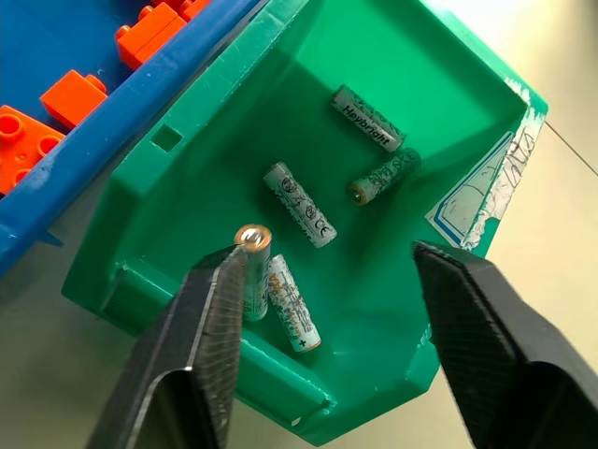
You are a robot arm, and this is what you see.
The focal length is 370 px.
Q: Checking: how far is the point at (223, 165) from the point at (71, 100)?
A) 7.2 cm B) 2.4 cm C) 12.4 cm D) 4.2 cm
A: A)
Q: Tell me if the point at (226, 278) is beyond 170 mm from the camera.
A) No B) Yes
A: A)
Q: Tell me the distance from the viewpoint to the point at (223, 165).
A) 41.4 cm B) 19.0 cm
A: B)
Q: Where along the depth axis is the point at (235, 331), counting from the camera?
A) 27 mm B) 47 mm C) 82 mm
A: C)
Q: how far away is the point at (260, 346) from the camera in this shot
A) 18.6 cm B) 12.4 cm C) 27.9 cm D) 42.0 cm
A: B)
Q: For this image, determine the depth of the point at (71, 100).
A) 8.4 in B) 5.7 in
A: B)
